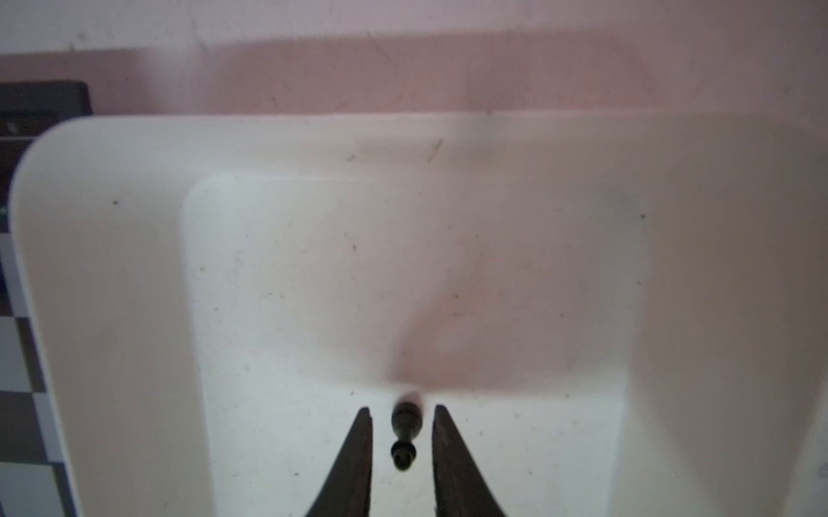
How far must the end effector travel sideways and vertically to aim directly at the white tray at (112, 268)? left 87 millimetres / up 44 millimetres
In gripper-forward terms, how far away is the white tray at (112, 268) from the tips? 17 millimetres
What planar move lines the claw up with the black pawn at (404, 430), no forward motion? right 3 millimetres / down 10 millimetres
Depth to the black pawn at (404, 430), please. 102 millimetres
